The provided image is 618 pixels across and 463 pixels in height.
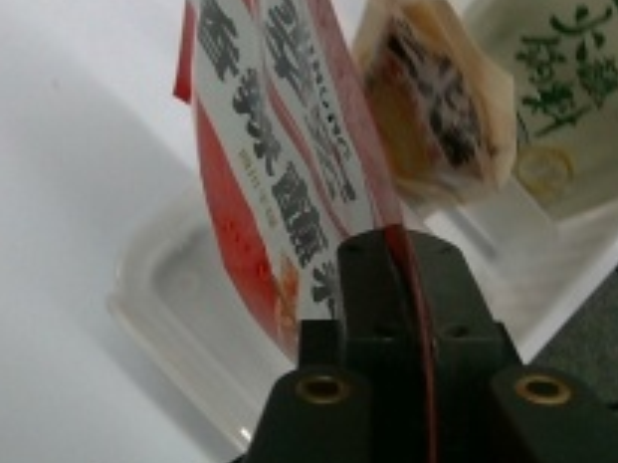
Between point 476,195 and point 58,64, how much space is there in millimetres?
224

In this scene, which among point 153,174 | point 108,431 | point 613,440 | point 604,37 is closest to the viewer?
point 613,440

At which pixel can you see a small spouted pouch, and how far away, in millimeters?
(428, 94), 245 millimeters

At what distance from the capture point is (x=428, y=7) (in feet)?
0.652

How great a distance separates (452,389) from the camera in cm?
7.7

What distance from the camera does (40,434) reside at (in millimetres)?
309

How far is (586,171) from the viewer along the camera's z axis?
30.0 cm

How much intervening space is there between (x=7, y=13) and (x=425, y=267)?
318 millimetres

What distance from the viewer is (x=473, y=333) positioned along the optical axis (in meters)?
0.079

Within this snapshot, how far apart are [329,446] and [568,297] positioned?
323 millimetres

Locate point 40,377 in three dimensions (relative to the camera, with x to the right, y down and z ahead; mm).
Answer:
(-128, 70, 313)

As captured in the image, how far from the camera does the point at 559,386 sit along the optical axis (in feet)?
0.230

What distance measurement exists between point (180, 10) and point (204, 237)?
0.410ft

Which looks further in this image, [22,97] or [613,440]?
[22,97]

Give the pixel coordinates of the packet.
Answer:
(282,109)

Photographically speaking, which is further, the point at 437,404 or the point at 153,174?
the point at 153,174

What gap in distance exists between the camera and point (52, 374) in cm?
31.4

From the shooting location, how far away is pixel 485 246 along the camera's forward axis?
1.172 feet

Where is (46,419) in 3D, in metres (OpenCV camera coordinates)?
(-0.124, 0.089, 0.310)
